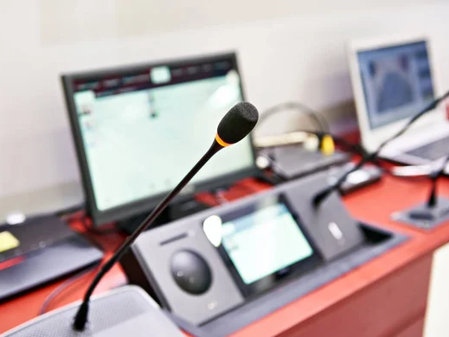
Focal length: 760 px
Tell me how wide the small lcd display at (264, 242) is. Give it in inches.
Around 5.7 in across.
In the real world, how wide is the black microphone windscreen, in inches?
Somewhere near 1.4 in.
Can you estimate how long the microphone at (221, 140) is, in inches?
Somewhere around 14.1 in.
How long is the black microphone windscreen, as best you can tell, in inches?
Maybe 2.3 in.
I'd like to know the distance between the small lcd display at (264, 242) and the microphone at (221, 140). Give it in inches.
18.9 in or so.
